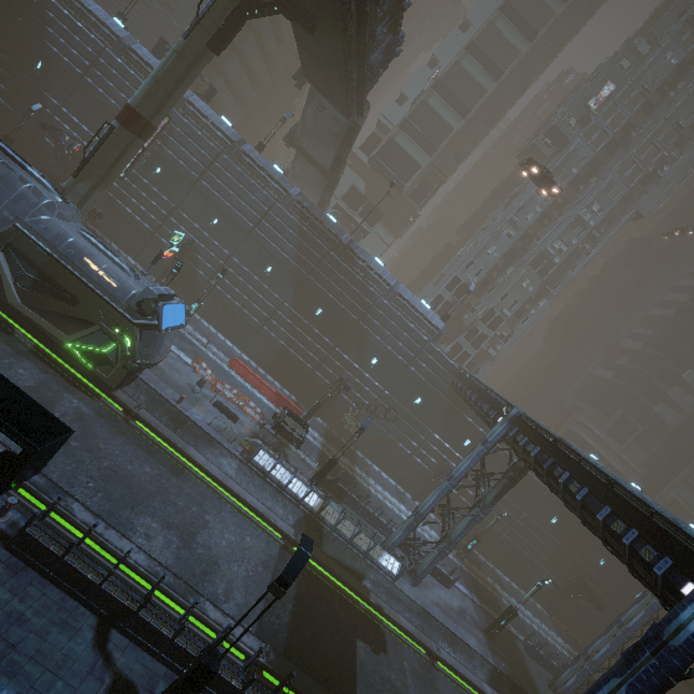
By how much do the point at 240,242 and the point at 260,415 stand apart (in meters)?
15.6

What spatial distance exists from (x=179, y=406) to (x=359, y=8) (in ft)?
71.2

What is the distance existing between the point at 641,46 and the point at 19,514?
69245 millimetres

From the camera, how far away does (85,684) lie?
9.62 meters

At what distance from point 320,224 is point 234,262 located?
8.25 m

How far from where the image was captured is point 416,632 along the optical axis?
69.3ft

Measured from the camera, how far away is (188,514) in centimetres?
1763

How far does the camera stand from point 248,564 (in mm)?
17776

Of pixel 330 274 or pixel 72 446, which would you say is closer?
pixel 72 446

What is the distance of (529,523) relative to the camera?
37505mm

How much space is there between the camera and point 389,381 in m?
36.1

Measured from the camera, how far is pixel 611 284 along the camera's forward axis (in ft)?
199

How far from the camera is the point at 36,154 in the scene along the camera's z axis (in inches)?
1347

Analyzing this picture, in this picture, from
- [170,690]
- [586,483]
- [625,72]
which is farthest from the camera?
[625,72]

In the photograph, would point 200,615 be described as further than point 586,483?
No

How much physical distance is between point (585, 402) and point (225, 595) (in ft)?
182

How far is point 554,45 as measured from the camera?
49.4 m

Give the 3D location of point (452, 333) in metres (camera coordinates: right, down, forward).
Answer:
(13.76, -1.83, 50.75)

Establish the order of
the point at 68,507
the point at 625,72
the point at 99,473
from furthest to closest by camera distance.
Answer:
the point at 625,72, the point at 99,473, the point at 68,507

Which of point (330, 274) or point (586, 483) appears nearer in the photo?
point (586, 483)

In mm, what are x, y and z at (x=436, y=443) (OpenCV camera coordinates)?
(8375, 8933, 36637)

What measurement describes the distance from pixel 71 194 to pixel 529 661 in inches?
1593

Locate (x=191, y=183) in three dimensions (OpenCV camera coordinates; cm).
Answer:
(-1300, -1388, 3399)
